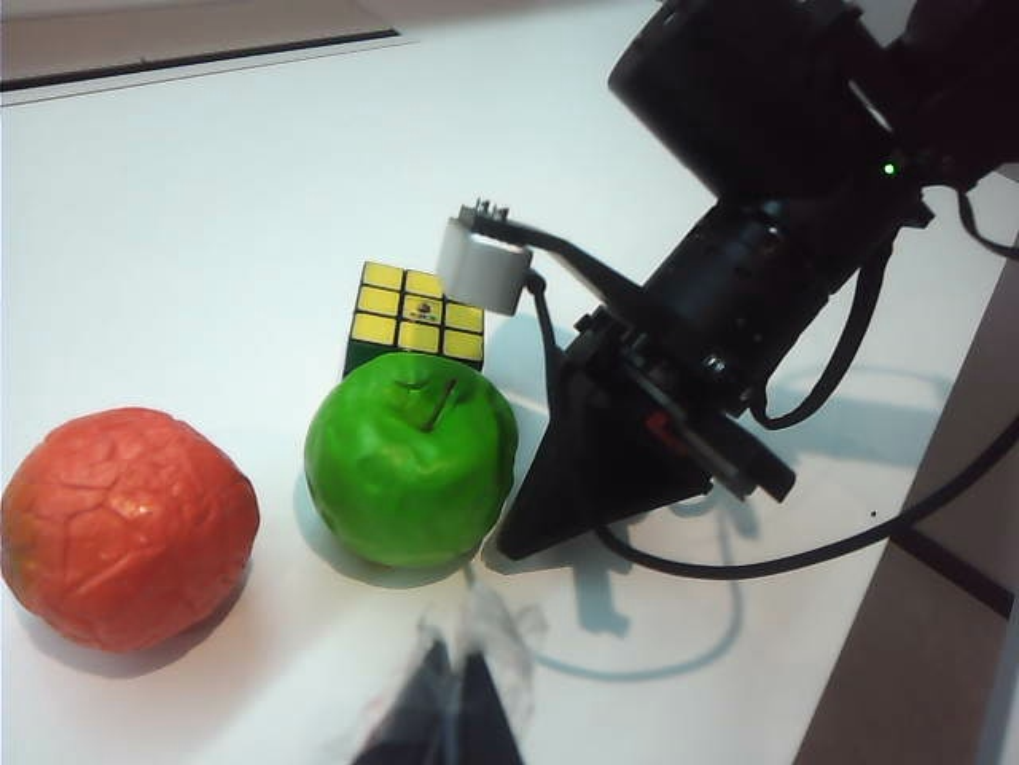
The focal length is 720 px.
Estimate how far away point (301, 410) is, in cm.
33.5
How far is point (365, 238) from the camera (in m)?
0.44
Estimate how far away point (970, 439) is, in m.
1.19
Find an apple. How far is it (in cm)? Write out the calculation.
Location: (411, 439)
Opposite edges: (395, 566), (422, 354)
Span in the image = sqrt((422 - 395)^2 + (566 - 354)^2) = 214 px
True span: about 7.9 cm
Distance from the camera = focal length * true span / span in the image = 720 * 7.9 / 214 = 26.6 cm
